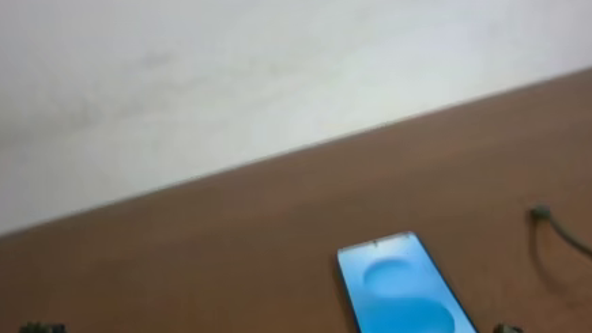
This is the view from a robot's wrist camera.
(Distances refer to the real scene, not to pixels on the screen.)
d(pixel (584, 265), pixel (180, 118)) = 0.48 m
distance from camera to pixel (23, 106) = 0.56 m
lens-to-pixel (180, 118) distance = 0.60 m
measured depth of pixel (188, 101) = 0.59 m
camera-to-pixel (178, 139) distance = 0.61 m
